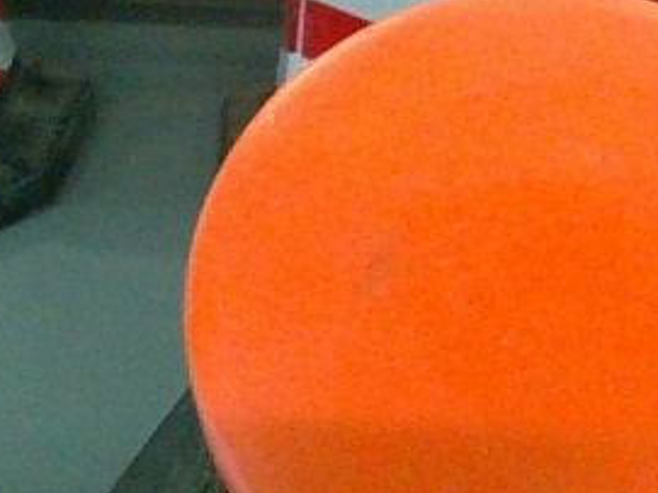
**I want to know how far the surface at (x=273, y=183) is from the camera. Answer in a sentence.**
The depth is 2.5in.

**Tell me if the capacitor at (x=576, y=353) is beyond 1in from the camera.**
yes

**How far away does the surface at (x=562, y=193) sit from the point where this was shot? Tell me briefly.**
About 2.4in from the camera.

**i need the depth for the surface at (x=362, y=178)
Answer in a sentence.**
I'd estimate 2.5in.

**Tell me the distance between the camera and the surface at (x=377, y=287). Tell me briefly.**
About 2.4in.

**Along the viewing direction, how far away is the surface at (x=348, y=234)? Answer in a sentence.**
The camera is 2.5in from the surface at (x=348, y=234).

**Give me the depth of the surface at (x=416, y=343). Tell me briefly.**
Depth: 2.4in.

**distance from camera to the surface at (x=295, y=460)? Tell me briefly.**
Looks like 2.5in.

